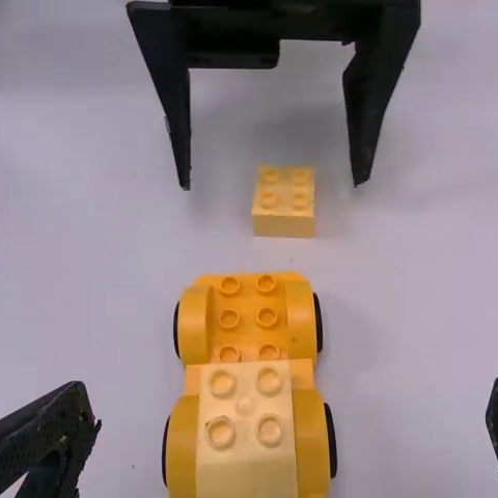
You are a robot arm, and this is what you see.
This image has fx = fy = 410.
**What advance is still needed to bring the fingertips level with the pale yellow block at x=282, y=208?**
0.127 m

